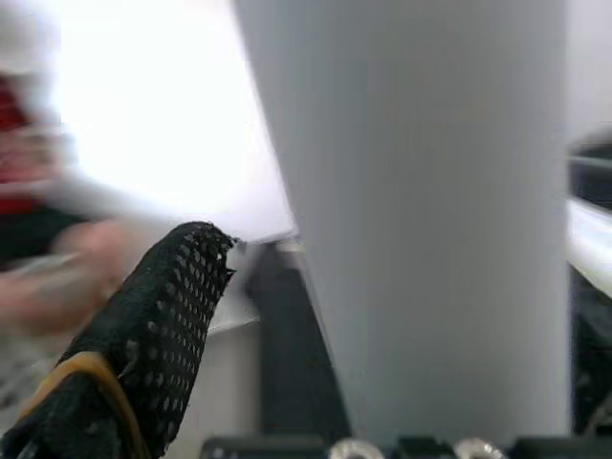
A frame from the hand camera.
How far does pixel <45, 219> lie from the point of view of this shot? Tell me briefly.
About 0.881 m.

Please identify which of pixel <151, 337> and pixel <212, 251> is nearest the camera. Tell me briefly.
The closer one is pixel <151, 337>.

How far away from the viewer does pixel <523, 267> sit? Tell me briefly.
0.059 m, roughly.

